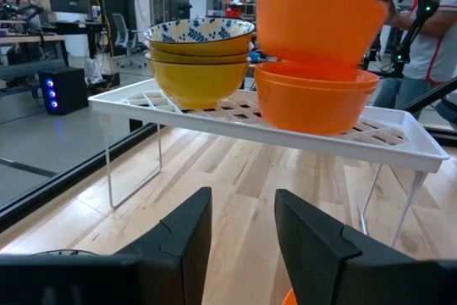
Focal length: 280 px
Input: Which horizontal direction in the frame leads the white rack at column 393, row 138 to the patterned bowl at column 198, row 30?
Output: left
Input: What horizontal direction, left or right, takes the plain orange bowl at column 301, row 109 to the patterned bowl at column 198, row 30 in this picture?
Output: left
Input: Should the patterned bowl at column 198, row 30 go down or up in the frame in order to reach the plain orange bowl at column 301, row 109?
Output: down
